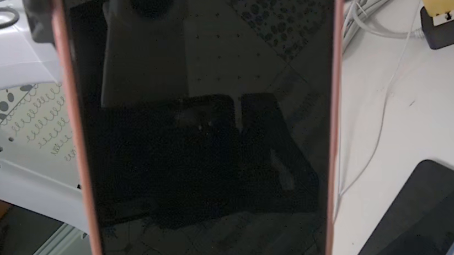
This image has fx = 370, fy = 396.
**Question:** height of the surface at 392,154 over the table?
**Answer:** About 0.0 cm

